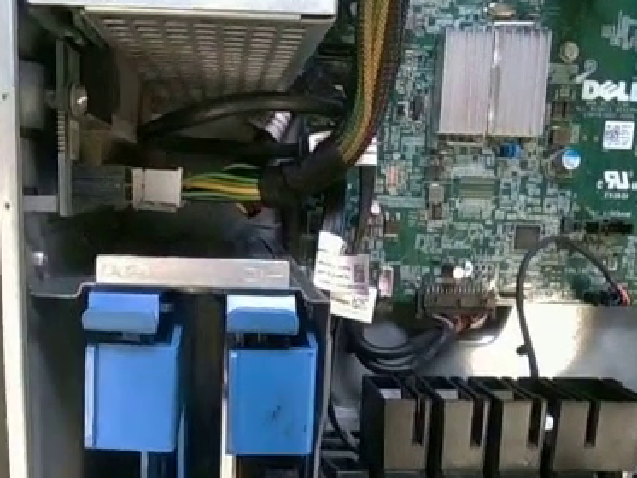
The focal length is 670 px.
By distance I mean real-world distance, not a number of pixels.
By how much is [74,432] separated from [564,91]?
243mm

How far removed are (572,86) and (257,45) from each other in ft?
0.604

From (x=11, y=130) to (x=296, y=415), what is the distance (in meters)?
0.090

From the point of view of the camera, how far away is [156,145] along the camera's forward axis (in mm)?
225

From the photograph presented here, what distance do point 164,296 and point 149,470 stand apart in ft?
0.184

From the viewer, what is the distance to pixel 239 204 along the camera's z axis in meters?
0.237

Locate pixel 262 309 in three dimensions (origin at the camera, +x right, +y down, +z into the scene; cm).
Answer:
(-1.3, 1.6, 15.2)

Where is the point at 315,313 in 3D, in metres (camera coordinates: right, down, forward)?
(-0.001, 0.018, 0.160)

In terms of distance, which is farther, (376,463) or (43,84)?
(376,463)

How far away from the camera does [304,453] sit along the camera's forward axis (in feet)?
0.525

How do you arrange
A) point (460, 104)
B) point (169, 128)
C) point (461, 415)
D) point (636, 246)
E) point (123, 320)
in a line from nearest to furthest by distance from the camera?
point (123, 320), point (169, 128), point (461, 415), point (460, 104), point (636, 246)

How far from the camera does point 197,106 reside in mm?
207

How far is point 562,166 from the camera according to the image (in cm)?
30.1

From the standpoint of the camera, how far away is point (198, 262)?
0.501 feet

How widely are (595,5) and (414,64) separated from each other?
0.079 metres

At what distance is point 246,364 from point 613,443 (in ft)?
0.501

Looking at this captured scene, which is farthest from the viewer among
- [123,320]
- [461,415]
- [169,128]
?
[461,415]

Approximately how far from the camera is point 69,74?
0.161 metres

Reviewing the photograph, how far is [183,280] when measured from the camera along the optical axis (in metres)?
0.152

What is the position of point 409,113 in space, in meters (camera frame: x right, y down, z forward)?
(0.037, -0.052, 0.297)

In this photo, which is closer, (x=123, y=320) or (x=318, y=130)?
(x=123, y=320)

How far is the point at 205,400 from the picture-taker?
179 mm

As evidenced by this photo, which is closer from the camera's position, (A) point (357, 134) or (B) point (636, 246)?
(A) point (357, 134)
